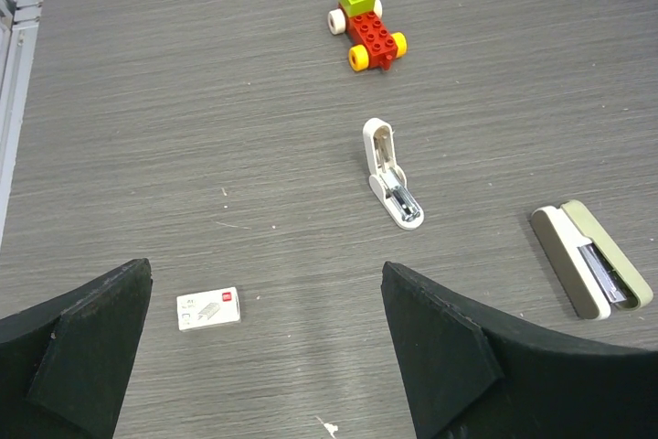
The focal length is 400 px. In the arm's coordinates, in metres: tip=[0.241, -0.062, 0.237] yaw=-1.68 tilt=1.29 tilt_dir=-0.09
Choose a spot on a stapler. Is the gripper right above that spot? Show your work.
Stapler: at (589, 261)
Where the gripper would land: (286, 341)
Gap right in the picture ≈ 0.265 m
Gap up in the picture ≈ 0.059 m
Picture right, in the arm's axes = (cos(yaw), sin(yaw)) = (cos(-1.68), sin(-1.68)) = (-0.109, -0.994)
Picture up, in the arm's axes = (-sin(yaw), cos(yaw)) = (0.994, -0.109)
Move = gap right * picture right + gap up * picture up = 0.265 * (-0.109, -0.994) + 0.059 * (0.994, -0.109) = (0.030, -0.270) m
New position = tip + move = (0.241, -0.062) + (0.030, -0.270) = (0.271, -0.332) m
Distance to move = sqrt(0.030^2 + (-0.270)^2) = 0.272 m
Lined up (within 0.02 m)? 0.272 >= 0.02, so no
